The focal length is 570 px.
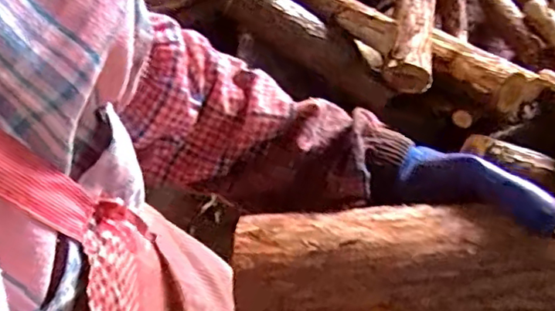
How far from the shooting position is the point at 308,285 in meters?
0.351

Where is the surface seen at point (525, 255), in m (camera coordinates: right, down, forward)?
(0.150, 0.060, 0.342)

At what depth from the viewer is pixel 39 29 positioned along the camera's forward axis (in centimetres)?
21.1

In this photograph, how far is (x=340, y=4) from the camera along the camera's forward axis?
60.76 inches

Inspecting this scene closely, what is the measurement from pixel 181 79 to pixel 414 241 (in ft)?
0.603

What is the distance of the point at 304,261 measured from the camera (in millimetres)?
356

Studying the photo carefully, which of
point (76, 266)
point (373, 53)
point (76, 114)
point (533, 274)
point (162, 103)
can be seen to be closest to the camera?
point (76, 114)

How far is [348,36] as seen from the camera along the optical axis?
60.49 inches

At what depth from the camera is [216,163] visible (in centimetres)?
41.7

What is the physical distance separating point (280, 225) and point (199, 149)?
0.089m

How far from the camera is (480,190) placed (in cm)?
37.2

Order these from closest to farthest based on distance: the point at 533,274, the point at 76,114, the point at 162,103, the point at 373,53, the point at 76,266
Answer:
the point at 76,114 < the point at 76,266 < the point at 533,274 < the point at 162,103 < the point at 373,53

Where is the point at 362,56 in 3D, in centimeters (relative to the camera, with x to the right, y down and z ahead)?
(23.2, -27.0, 153.7)

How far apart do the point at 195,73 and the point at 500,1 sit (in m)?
1.719

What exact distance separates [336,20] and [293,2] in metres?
0.132

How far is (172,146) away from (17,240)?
7.68 inches

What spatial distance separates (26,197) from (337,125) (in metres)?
0.247

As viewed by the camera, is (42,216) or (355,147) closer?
(42,216)

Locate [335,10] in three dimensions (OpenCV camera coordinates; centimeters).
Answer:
(16.0, -40.1, 155.4)

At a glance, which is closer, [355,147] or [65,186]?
[65,186]

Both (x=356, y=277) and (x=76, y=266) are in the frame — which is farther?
(x=356, y=277)

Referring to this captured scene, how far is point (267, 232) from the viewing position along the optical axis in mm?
371

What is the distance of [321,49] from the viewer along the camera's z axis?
1583 mm
